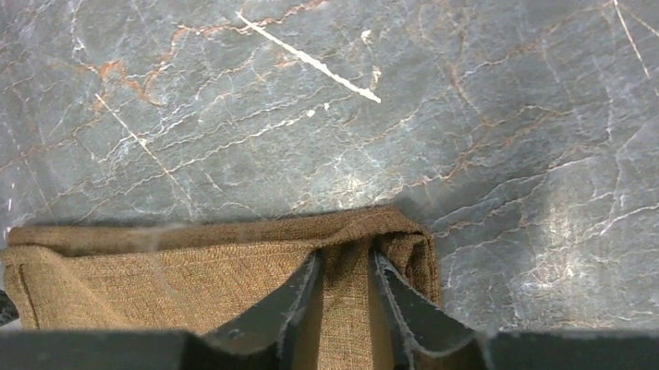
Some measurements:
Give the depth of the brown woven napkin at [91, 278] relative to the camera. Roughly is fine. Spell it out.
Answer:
two hundred five millimetres
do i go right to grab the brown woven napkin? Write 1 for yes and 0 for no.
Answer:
0
